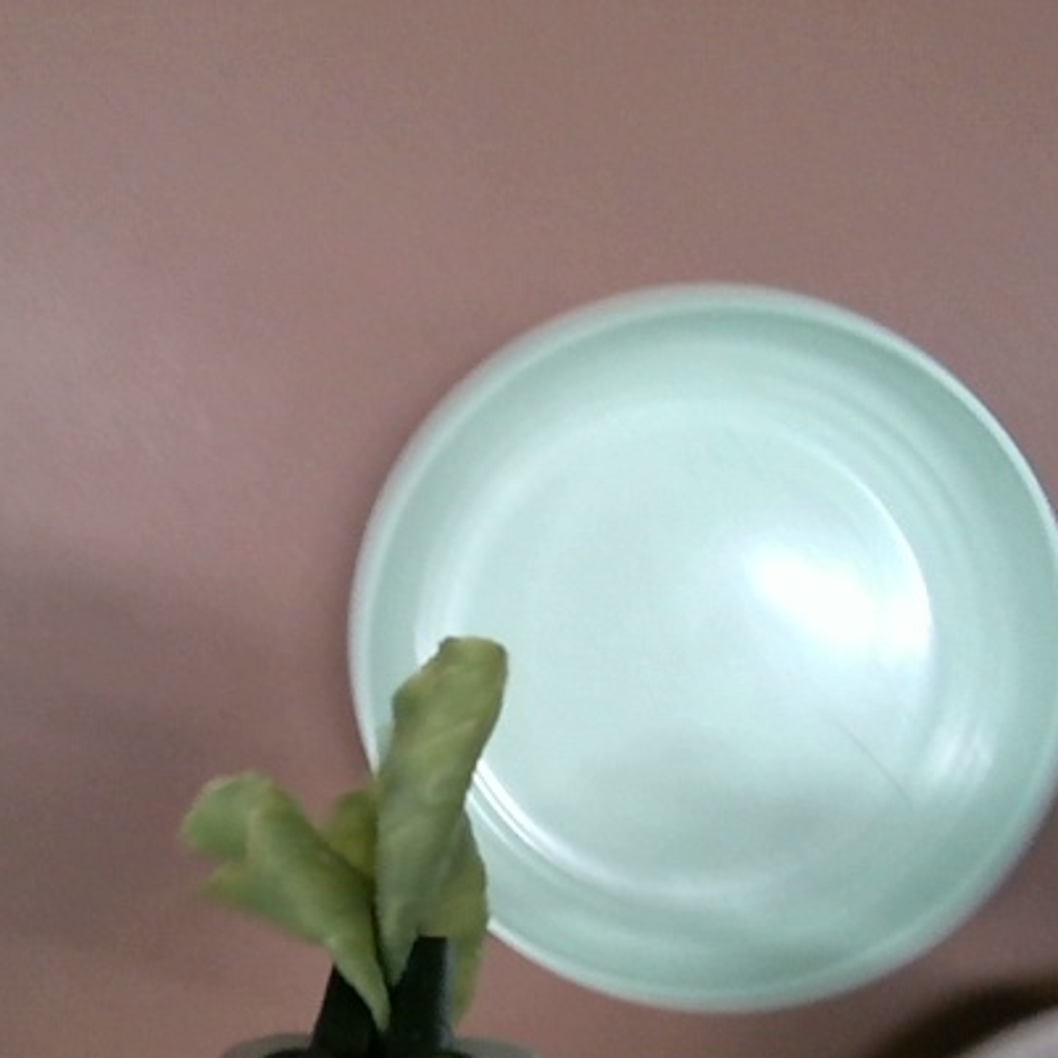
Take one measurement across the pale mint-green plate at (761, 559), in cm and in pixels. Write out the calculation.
True span ≈ 20.2 cm
Opposite edges: (510, 345), (935, 941)
Apparent span = √((935 − 510)² + (941 − 345)²) = 732 px
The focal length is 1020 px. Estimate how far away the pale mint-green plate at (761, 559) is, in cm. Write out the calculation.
Distance from the camera = focal length × true span / apparent span = 1020 × 20.2 / 732 = 28.1 cm
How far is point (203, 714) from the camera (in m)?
0.320
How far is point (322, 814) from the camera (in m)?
0.319
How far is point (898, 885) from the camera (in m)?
0.289
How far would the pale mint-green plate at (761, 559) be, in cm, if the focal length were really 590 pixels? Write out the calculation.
Distance from the camera = focal length × true span / apparent span = 590 × 20.2 / 732 = 16.3 cm
